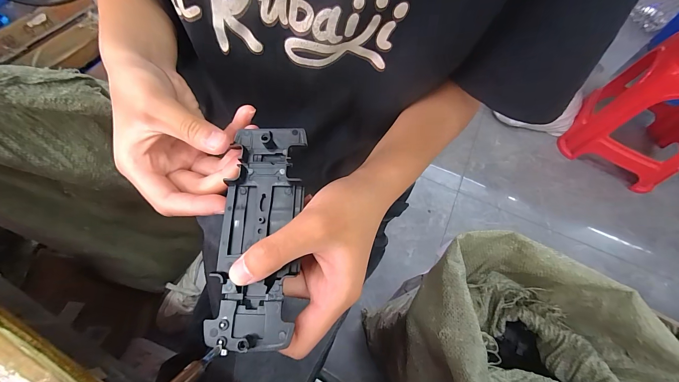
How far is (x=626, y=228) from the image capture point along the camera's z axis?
109.7 cm

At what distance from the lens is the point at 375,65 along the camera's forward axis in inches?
10.43

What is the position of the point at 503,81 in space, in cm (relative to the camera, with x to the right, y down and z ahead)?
(12.9, -8.6, 22.9)

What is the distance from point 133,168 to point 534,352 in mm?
653

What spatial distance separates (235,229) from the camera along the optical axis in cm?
17.2

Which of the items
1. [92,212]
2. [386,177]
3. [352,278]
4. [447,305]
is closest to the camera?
[352,278]

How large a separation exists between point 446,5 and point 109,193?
559 mm

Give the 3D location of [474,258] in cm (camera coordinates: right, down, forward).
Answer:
(22.2, 11.1, 47.6)

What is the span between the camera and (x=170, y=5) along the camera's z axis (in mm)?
256

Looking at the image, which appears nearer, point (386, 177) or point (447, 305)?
point (386, 177)

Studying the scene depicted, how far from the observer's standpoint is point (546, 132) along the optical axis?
3.979 ft

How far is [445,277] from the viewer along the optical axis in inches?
15.36

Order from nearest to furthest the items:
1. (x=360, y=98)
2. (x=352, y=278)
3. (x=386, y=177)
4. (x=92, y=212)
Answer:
1. (x=352, y=278)
2. (x=386, y=177)
3. (x=360, y=98)
4. (x=92, y=212)

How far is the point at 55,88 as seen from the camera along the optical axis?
35.4 centimetres

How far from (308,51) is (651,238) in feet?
4.80

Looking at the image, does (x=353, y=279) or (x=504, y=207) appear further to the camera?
(x=504, y=207)

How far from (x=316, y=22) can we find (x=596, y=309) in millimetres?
587

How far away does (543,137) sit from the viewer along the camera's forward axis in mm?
1215

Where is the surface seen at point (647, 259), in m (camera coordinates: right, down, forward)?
(1.093, 0.243, 1.030)

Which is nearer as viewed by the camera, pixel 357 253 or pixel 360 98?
pixel 357 253

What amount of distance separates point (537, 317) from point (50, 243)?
2.817ft

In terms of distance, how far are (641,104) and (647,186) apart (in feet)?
1.11

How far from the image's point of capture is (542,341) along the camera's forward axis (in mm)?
470
